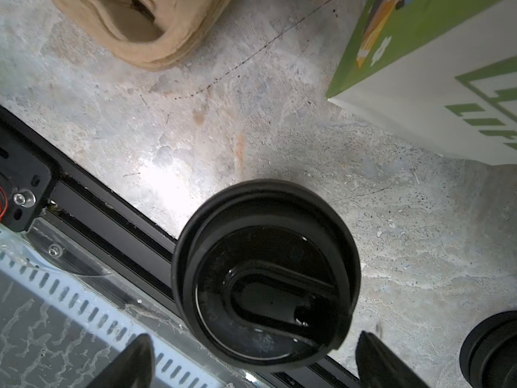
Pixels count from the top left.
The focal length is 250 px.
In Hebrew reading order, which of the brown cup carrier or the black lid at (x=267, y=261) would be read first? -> the black lid
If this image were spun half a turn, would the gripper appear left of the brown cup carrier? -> yes
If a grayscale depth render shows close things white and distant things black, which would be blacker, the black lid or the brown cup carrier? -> the brown cup carrier
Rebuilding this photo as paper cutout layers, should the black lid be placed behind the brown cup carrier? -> no
